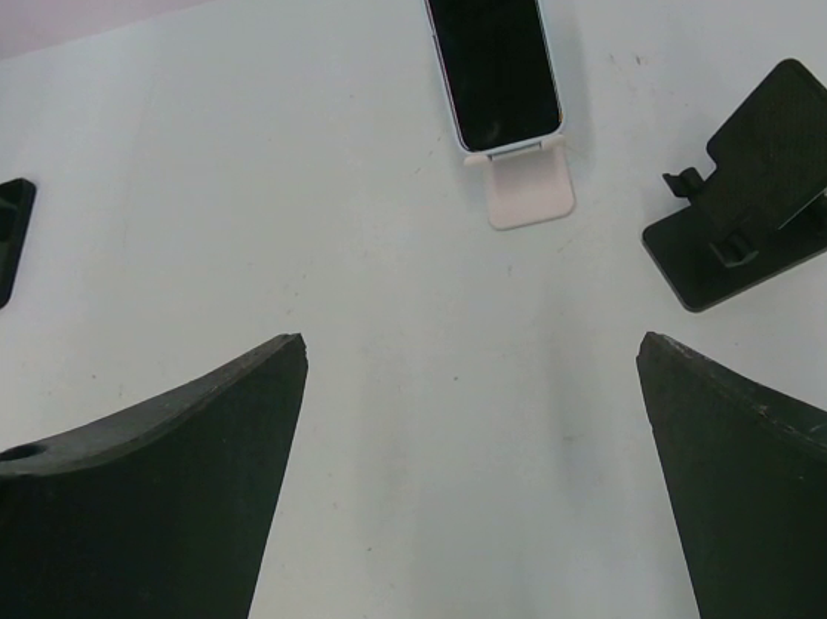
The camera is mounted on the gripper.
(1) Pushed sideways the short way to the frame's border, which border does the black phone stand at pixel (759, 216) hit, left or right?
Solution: right
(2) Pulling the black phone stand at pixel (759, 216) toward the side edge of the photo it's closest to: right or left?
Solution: right
